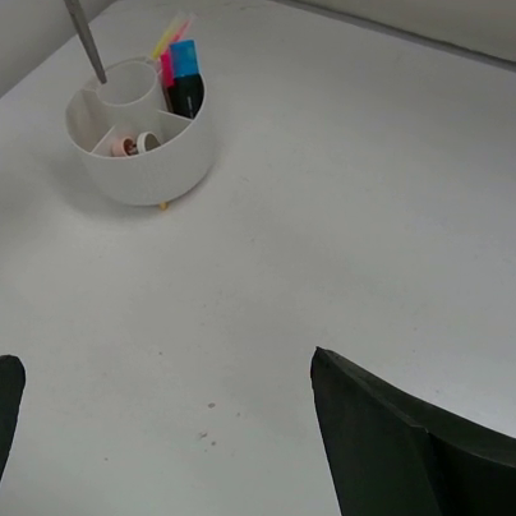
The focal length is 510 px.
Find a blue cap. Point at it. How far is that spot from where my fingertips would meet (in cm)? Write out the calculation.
Where the fingertips would meet: at (165, 363), depth ≈ 14.9 cm
Blue cap: at (183, 51), depth ≈ 48.8 cm
Forward = object depth - fingertip depth = 48.8 - 14.9 = 33.9 cm
Right of the fingertips ≈ 0.5 cm
Down from the fingertips ≈ -25.9 cm
Straight-line distance = √(forward² + right² + down²) = √(33.9² + 0.5² + (-25.9)²) = 42.7 cm
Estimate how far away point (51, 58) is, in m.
0.736
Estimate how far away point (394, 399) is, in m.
0.102
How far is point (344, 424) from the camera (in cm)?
12.0
